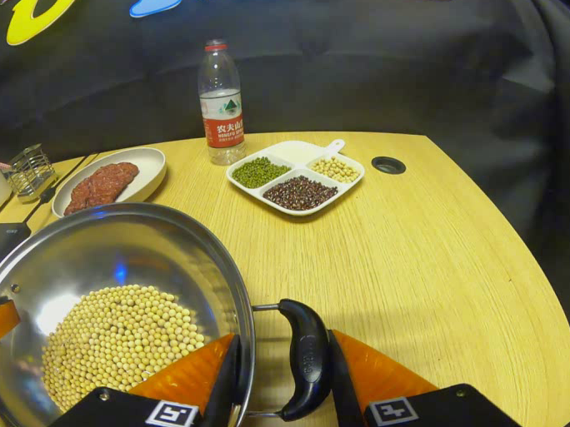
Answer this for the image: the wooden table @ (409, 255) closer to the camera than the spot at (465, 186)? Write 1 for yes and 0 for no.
1
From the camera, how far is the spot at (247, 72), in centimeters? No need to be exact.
44 cm
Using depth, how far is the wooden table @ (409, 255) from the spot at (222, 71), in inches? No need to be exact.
14 in
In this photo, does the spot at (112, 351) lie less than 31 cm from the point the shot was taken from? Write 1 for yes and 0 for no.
1
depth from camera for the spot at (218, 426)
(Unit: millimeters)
63 mm
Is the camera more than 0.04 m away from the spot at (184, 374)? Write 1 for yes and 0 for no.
1
